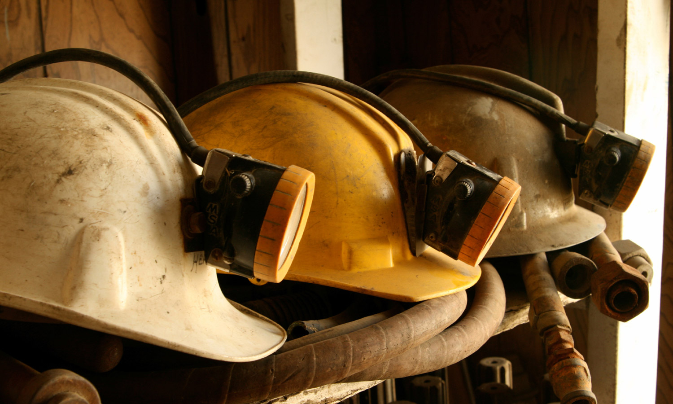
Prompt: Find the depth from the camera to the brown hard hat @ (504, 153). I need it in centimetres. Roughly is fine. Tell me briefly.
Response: Somewhere near 62 cm.

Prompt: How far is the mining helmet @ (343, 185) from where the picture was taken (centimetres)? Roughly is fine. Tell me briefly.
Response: About 50 cm.

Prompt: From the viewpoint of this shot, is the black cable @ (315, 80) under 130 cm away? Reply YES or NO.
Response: YES.

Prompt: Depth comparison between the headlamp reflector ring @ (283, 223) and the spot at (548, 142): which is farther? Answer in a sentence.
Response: The spot at (548, 142) lies farther out.

